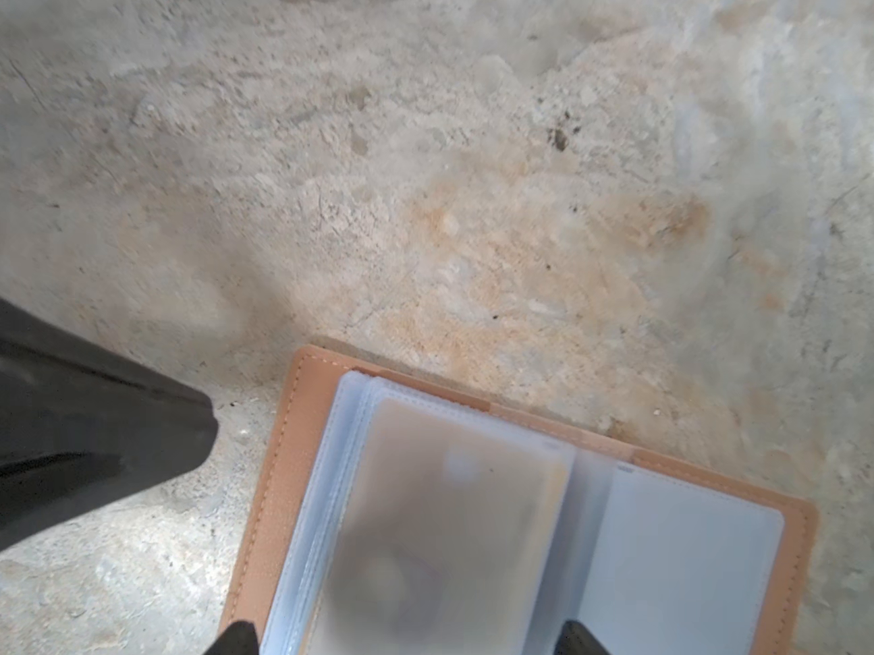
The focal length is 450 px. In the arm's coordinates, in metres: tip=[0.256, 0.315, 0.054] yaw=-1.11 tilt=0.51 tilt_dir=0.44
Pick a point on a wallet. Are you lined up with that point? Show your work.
Wallet: at (453, 521)
Where the gripper would land: (391, 592)
Offset right in the image ≈ 0.018 m
Offset up in the image ≈ 0.018 m
Image right, in the arm's axes = (cos(yaw), sin(yaw)) = (cos(-1.11), sin(-1.11)) = (0.445, -0.896)
Image up, in the arm's axes = (-sin(yaw), cos(yaw)) = (0.896, 0.445)
Move = offset right × image right + offset up × image up = 0.018 × (0.445, -0.896) + 0.018 × (0.896, 0.445) = (0.024, -0.008) m
Goal = tip + move = (0.256, 0.315) + (0.024, -0.008) = (0.280, 0.307) m
Distance to move = √(0.024² + (-0.008)²) = 0.025 m
Lined up (within 0.02 m)? 0.025 ≥ 0.02, so no
